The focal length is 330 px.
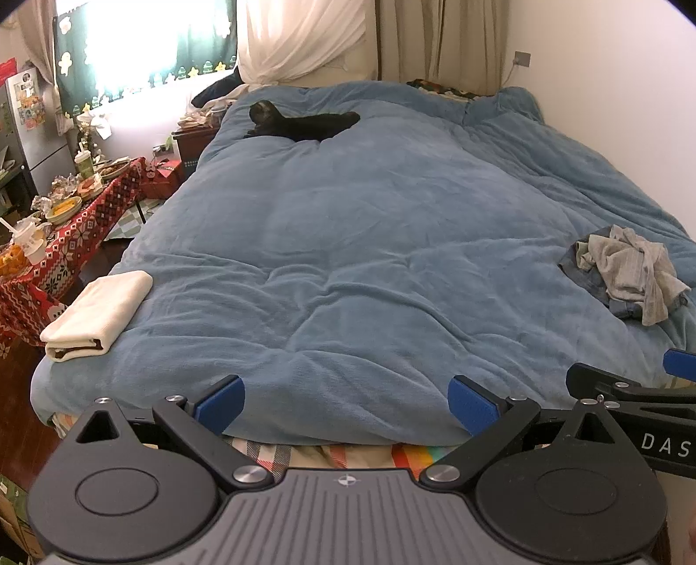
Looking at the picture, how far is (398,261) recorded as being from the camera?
66.0 cm

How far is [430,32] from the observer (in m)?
1.632

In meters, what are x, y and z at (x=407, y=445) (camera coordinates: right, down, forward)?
(0.083, 0.225, 0.412)

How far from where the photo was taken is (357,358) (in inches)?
18.38

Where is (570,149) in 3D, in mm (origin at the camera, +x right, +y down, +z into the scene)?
(920, -573, 1068)

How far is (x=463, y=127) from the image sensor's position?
1.592m

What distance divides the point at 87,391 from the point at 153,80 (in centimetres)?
278.7

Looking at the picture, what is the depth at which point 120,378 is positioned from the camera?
0.371 metres

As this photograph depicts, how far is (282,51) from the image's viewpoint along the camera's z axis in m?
1.753

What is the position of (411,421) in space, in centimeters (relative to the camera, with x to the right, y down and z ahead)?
(8.5, 18.3, 40.5)

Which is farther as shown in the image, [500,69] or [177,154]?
[177,154]

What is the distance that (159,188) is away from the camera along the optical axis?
5.780ft

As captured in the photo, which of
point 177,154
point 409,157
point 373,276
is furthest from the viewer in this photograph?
point 177,154

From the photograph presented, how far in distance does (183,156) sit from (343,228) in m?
1.909

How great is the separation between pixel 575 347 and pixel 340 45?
6.897 ft

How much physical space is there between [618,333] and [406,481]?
62.0 cm

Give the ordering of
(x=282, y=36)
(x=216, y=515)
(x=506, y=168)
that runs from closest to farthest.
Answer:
(x=216, y=515)
(x=506, y=168)
(x=282, y=36)

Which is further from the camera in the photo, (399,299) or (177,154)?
(177,154)

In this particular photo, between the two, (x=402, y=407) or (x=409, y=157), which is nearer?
(x=402, y=407)

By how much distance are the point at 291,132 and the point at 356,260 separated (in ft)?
3.157

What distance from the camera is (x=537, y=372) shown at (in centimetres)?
43.1

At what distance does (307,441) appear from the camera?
0.410 meters

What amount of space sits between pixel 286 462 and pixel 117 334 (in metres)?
0.341
